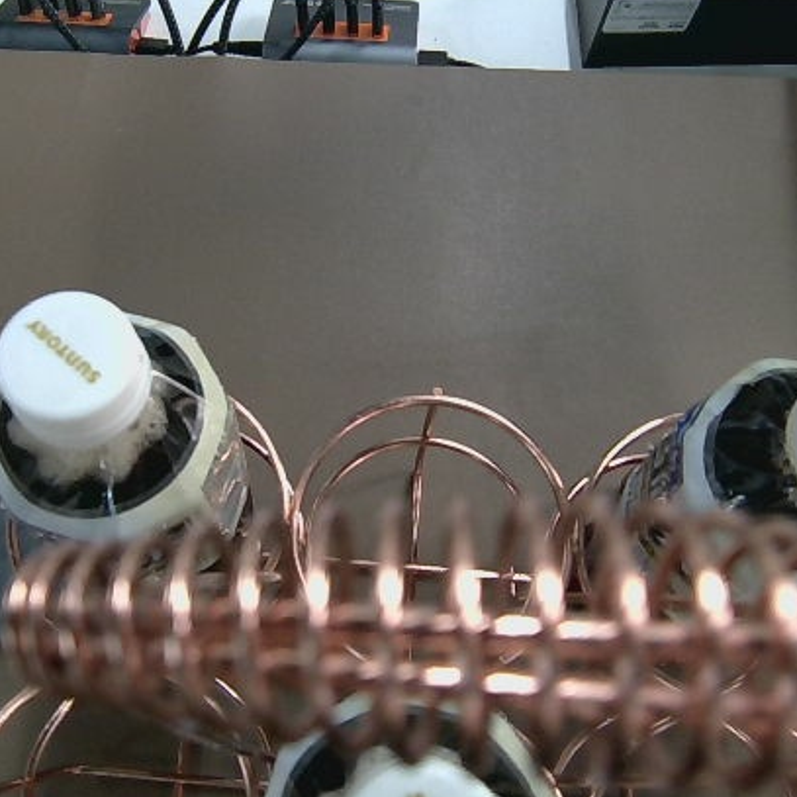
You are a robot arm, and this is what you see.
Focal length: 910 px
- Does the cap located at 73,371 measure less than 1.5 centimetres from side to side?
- no
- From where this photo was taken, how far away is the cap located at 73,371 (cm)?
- Along the camera's viewing axis, the cap located at 73,371 is 18.7 centimetres out.
